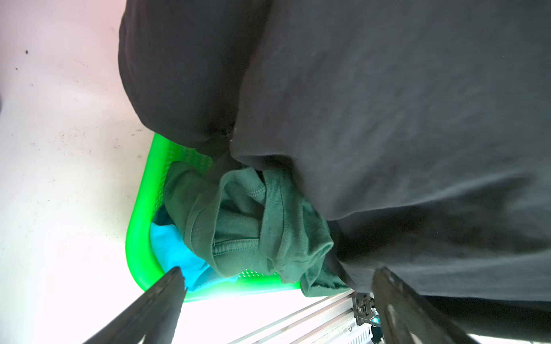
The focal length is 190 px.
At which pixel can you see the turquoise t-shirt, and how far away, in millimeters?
[176,250], 206 millimeters

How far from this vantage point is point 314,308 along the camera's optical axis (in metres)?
0.423

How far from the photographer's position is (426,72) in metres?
0.066

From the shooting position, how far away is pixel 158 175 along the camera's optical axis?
0.211m

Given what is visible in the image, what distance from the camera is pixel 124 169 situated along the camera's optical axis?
0.270 meters

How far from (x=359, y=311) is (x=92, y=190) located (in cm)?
59.5

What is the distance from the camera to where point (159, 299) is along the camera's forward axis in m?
0.077

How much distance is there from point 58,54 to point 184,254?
0.297 meters

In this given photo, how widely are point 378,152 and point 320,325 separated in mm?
471

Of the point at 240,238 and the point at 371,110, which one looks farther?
the point at 240,238

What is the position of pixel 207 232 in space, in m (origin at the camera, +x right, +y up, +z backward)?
(-0.062, -0.053, -0.173)

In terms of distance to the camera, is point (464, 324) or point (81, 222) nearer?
point (464, 324)

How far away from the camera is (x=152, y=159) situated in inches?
8.17

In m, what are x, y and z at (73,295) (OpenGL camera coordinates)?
(-0.234, -0.136, -0.220)

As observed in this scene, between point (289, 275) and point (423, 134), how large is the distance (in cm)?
15.2

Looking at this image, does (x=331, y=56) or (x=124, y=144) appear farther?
(x=124, y=144)

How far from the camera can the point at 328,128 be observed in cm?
8.5

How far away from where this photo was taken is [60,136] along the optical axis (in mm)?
238

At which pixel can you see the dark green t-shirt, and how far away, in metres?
[253, 223], 0.191 metres
